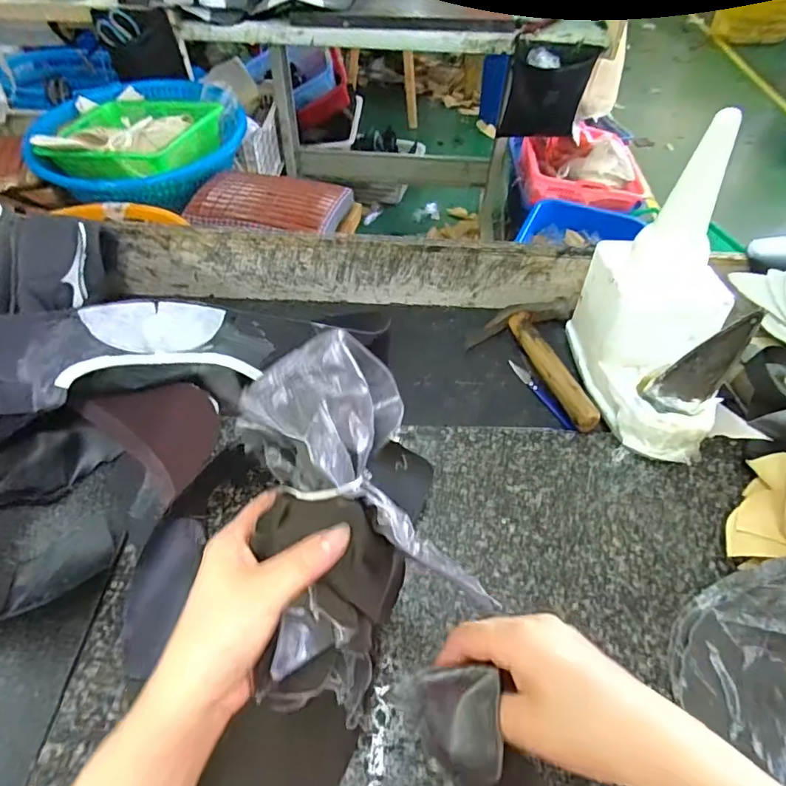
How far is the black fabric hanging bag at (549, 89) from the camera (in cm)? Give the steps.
Edge pixels: (495, 136), (601, 48)
Physical span ~ 37.6 cm
Span in pixels = sqrt((601 - 495)**2 + (136 - 48)**2) = 138 px
Focal length ~ 510 px
Distance from the camera = focal length * physical span / span in pixels = 510 * 37.6 / 138 = 139.0 cm
